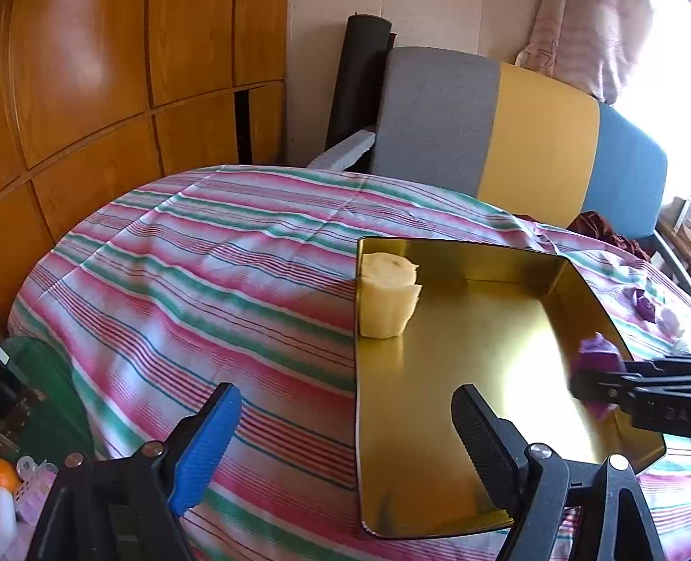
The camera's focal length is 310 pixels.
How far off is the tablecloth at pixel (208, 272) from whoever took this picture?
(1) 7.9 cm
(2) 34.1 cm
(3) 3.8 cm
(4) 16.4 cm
2

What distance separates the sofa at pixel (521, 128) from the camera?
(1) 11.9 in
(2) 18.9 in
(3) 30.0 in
3

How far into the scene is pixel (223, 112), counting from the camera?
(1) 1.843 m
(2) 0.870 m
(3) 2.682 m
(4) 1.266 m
2

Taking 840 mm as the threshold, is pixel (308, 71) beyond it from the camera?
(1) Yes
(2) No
1

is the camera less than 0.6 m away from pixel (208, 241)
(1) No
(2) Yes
2

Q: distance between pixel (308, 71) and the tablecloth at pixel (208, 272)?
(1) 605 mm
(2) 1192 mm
2

